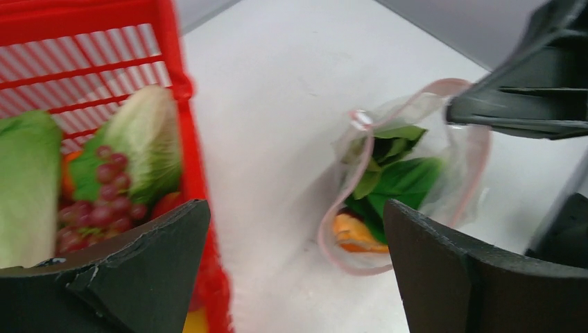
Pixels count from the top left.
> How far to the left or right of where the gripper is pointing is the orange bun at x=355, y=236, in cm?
Right 6.1 centimeters.
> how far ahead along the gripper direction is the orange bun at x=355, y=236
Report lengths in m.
0.067 meters.
